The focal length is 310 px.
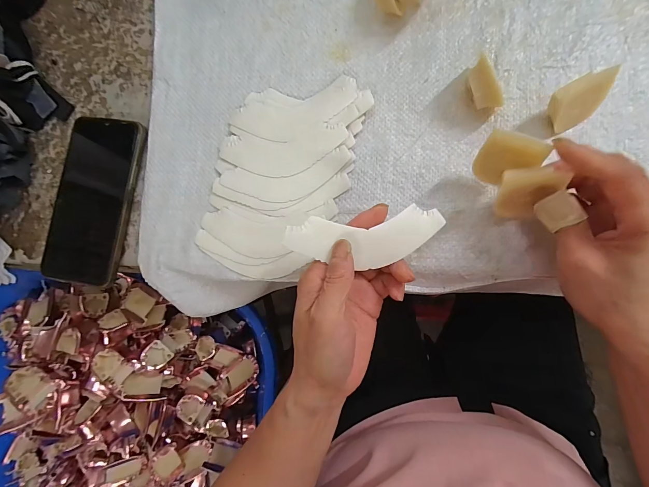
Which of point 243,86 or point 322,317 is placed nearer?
point 322,317

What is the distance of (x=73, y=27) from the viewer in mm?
342

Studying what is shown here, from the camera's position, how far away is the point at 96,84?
330mm

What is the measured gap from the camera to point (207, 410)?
0.408 meters

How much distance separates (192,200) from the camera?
29.5 cm

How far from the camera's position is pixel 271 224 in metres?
0.280

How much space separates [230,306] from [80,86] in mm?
284

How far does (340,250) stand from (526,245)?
0.514 ft

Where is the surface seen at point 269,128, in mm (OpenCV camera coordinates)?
(-50, -105, 285)

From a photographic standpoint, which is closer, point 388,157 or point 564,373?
point 388,157

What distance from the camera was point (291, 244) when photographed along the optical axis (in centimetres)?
21.0

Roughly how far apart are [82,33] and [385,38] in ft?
1.067

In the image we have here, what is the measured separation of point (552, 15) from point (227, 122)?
0.297 metres

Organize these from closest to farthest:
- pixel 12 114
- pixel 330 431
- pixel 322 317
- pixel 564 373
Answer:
pixel 322 317 < pixel 330 431 < pixel 12 114 < pixel 564 373

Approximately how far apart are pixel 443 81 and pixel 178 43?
0.852ft

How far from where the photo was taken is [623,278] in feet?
0.589

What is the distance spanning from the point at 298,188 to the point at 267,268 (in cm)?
7.6

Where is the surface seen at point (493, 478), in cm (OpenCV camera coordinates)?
(12.0, 16.6, 22.1)

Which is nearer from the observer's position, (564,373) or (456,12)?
(456,12)

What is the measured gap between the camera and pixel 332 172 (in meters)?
0.276

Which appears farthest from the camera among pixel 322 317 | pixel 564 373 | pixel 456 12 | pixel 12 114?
pixel 564 373

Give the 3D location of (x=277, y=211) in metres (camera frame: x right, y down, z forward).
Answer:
(-0.042, -0.029, 0.280)

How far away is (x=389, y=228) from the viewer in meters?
0.226
